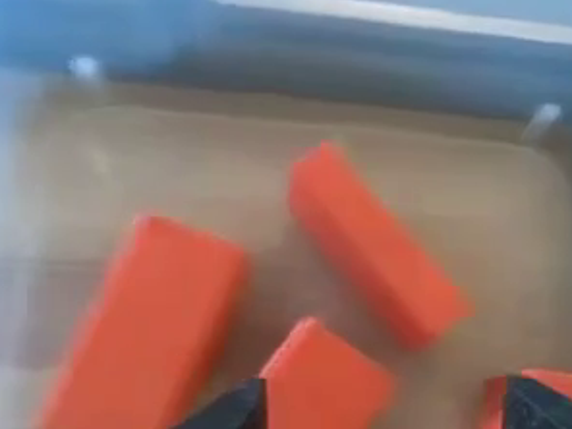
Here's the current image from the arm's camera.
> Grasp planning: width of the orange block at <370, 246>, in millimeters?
Approximately 23 mm.
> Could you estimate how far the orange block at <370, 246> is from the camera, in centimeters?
Approximately 17.2 cm.
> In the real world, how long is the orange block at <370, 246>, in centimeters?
Approximately 6.1 cm.
